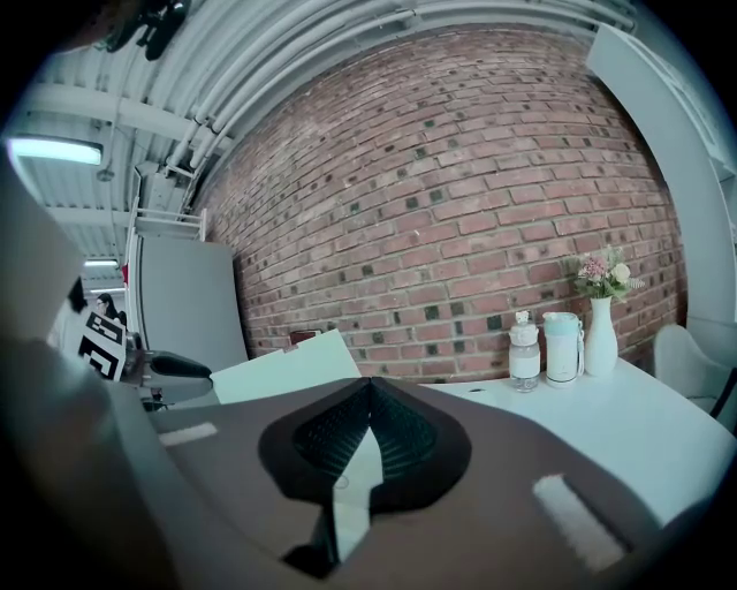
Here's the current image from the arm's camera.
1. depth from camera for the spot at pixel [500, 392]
14 in
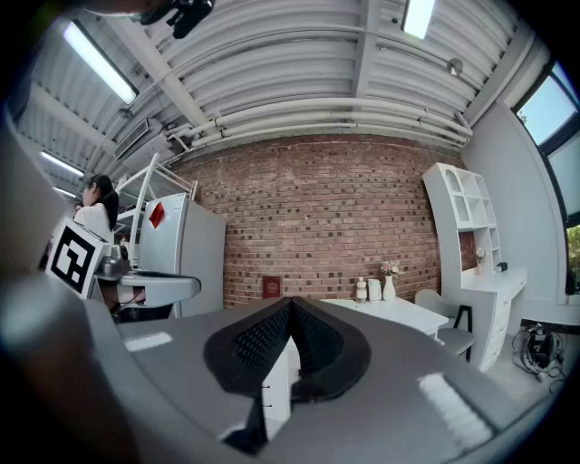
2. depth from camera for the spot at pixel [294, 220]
49 in
